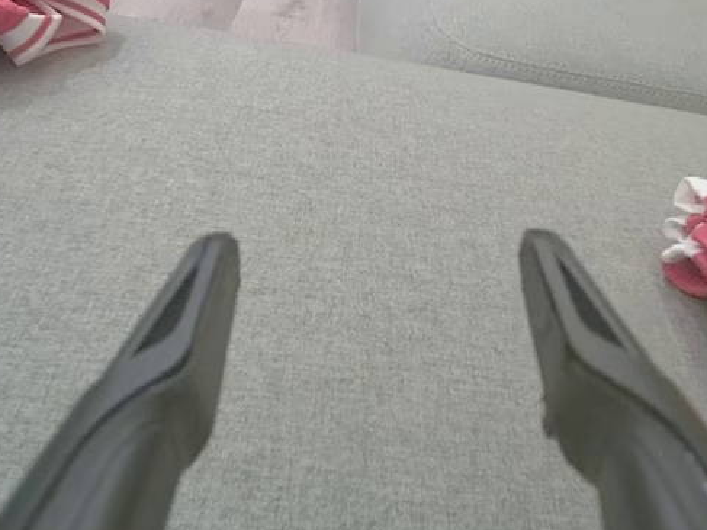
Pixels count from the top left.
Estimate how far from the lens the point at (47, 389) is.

~20.6 centimetres.

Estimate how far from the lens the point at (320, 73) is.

~41.0 centimetres.

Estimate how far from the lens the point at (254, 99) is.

~35.9 centimetres.

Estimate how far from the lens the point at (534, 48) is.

~63.5 centimetres.

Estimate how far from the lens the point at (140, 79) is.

~35.9 centimetres.

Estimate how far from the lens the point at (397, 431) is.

~21.4 centimetres.

